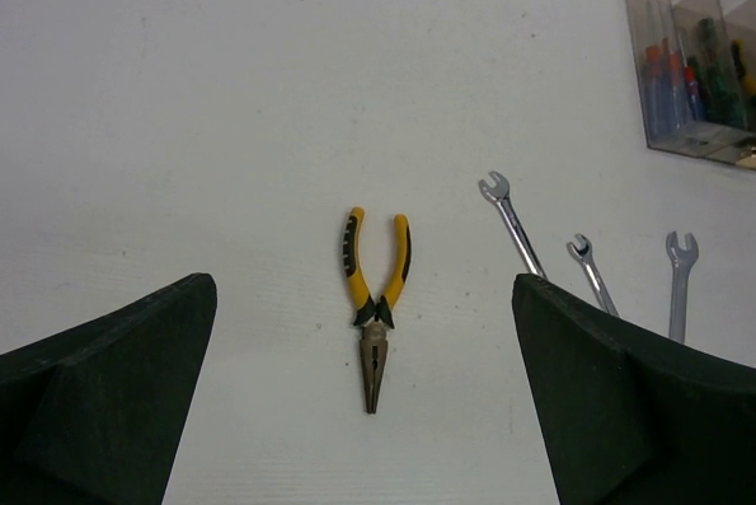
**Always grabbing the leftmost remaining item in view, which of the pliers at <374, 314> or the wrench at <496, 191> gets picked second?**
the wrench

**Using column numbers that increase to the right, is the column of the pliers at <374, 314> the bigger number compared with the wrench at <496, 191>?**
no

